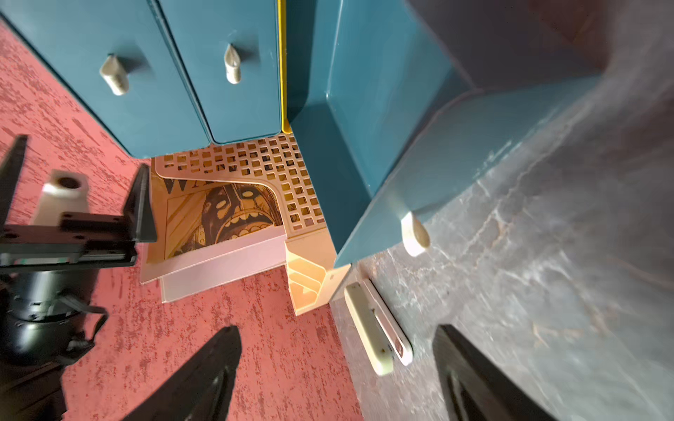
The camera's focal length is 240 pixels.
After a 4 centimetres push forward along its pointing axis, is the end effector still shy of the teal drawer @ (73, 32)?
yes
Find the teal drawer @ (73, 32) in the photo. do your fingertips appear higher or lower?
lower
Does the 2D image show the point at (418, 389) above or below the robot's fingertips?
below
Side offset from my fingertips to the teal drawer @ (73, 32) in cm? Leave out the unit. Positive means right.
-15.5
